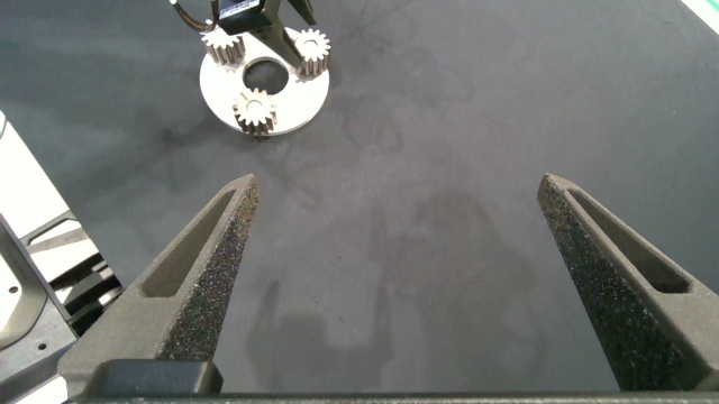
Do you know how wide the toothed metal gear near (223, 45) is? A rough figure will do.
About 4 cm.
what is distance of the toothed metal gear near (223, 45) to the camera
A rough figure will do.
About 38 cm.
